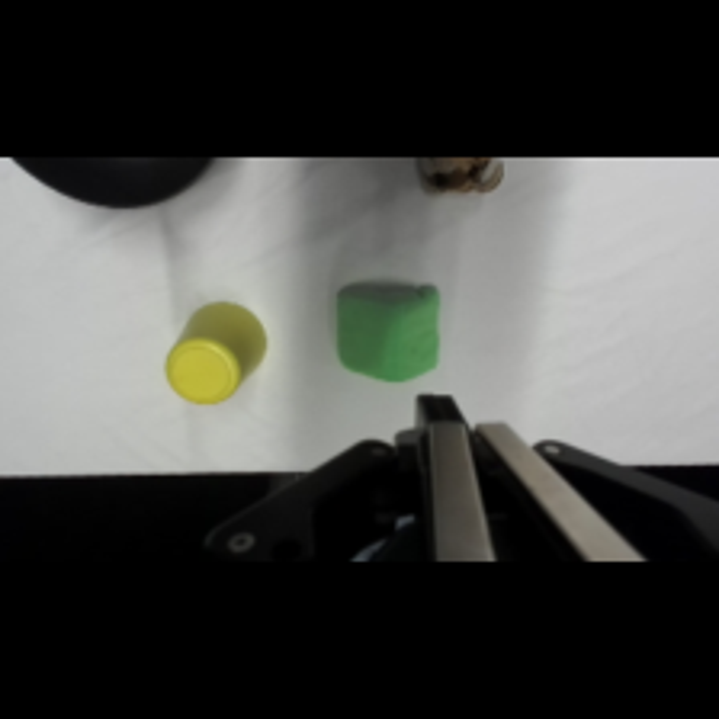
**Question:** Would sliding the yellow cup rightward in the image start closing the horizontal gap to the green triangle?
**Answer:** Yes

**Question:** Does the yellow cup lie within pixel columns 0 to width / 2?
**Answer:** Yes

